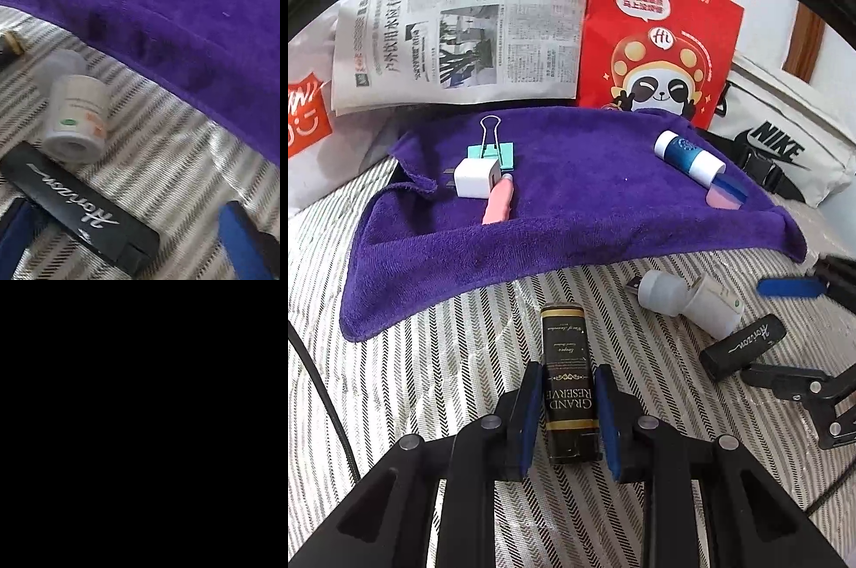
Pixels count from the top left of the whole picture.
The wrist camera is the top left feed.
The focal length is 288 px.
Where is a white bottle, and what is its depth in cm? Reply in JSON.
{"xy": [76, 117], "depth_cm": 11.4}
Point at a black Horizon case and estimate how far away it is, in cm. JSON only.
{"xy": [81, 207], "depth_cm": 11.0}
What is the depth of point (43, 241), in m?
0.11
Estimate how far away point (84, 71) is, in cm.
14.4
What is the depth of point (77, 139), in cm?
11.2
